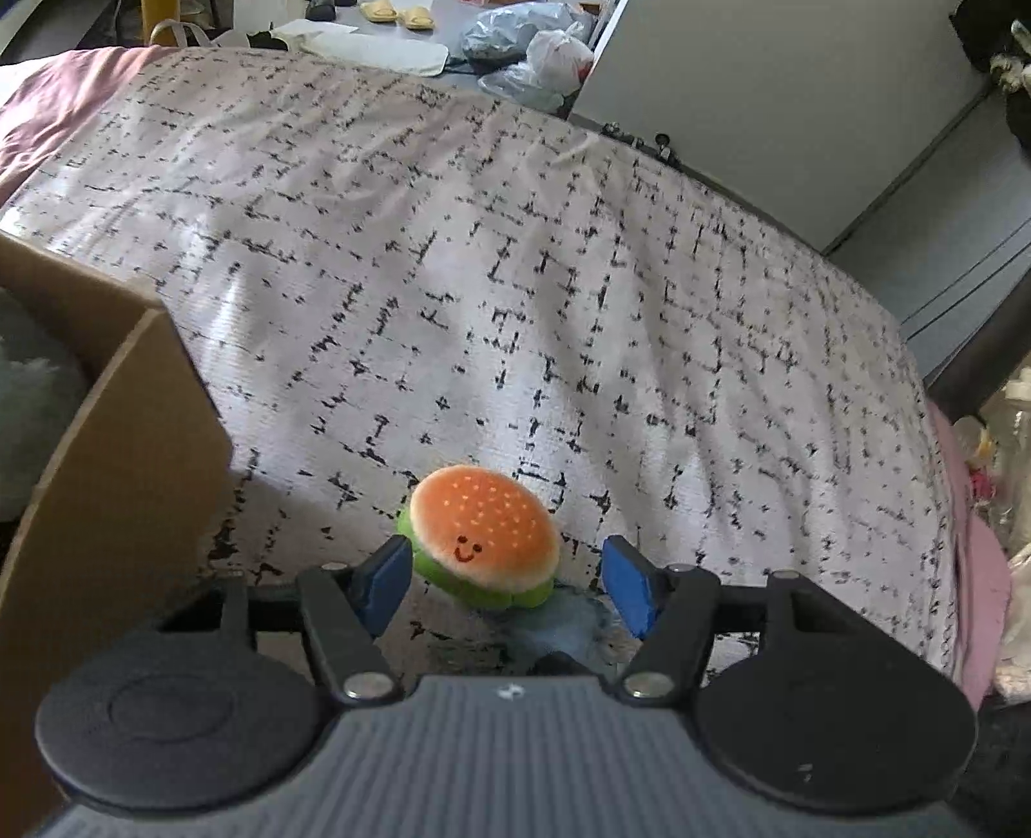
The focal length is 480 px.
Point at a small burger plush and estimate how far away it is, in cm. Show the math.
Location: (484, 539)
Endpoints: (411, 495), (553, 579)
Span in the image = √((553 - 411)² + (579 - 495)²) = 165 px
Actual span ≈ 5.9 cm
Depth = focal length × actual span / span in the image = 480 × 5.9 / 165 = 17.2 cm
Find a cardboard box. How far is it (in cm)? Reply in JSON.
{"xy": [130, 490], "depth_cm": 9.5}
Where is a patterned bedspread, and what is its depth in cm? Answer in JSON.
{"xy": [403, 278], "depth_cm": 23.7}
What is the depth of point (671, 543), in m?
0.218
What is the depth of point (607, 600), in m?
0.192
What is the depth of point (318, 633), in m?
0.072
